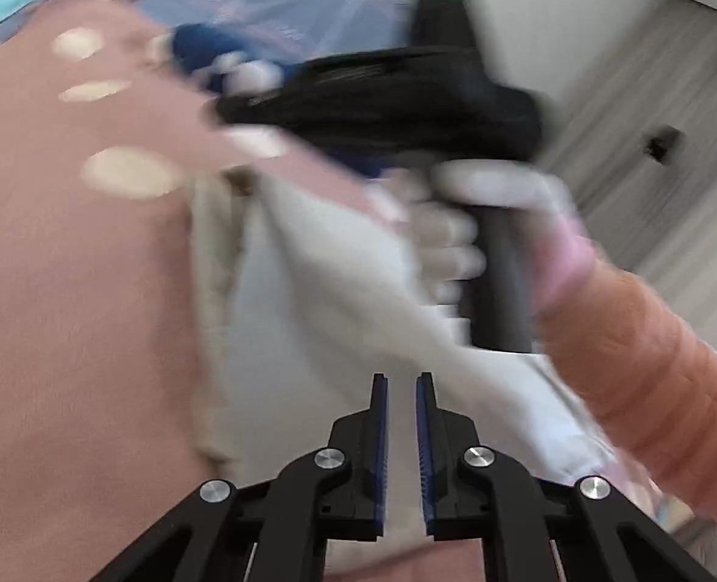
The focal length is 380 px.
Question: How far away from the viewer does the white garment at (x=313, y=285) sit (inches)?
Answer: 10.1 in

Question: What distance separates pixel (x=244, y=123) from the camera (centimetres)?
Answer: 17.5 cm

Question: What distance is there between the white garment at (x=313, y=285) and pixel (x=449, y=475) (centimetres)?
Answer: 19.0 cm

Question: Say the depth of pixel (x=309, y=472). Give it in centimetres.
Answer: 7.8 cm

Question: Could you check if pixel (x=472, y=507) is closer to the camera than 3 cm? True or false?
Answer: false

